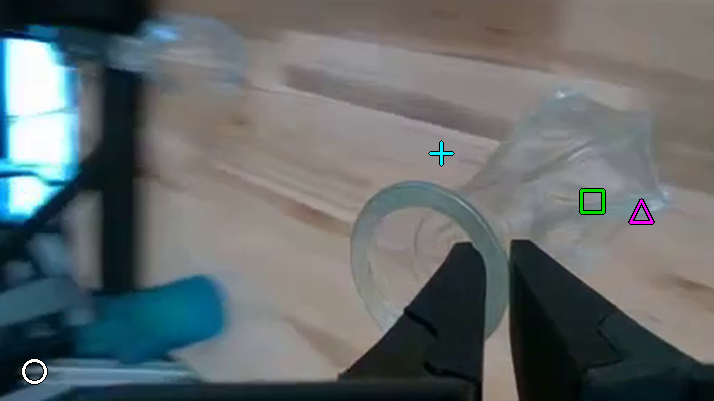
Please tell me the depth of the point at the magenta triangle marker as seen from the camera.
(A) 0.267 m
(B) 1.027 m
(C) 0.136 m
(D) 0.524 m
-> A
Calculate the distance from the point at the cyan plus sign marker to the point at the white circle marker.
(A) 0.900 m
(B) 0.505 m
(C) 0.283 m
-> B
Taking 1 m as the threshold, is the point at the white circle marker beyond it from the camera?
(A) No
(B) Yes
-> A
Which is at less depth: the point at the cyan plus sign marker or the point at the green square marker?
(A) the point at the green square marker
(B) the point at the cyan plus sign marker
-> A
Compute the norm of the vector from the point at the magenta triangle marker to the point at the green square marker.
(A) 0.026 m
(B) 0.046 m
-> A
